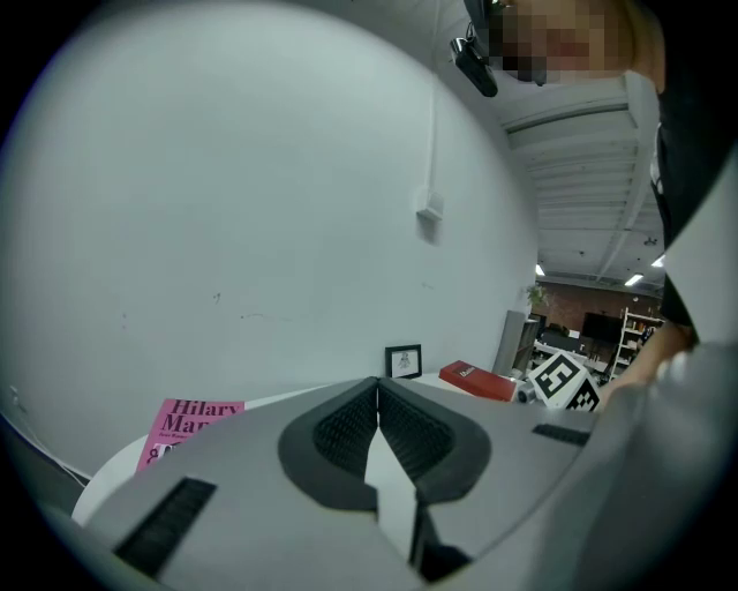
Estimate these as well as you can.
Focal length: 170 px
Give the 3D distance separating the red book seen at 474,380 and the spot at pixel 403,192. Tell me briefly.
65.5 cm
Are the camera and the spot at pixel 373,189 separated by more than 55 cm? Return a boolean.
false
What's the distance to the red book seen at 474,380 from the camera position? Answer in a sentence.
Its depth is about 50.5 cm.
